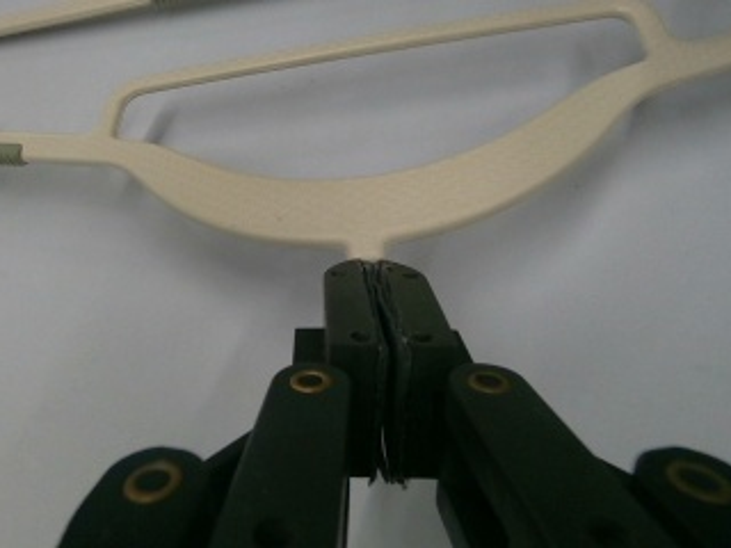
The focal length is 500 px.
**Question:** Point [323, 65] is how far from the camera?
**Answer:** Close to 15.9 centimetres.

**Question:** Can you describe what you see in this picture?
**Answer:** Your black gripper's closed fingers are at the short stem of a cream, curved hanger-like object, against a plain pale surface.

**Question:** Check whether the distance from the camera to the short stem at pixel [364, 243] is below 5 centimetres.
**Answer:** no

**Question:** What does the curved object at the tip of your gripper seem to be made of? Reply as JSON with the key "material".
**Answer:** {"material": "plastic"}

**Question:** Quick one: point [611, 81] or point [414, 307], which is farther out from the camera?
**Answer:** Point [611, 81], it's more distant.

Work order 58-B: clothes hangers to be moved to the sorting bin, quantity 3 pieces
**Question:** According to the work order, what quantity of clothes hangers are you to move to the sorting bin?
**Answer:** 3 pieces

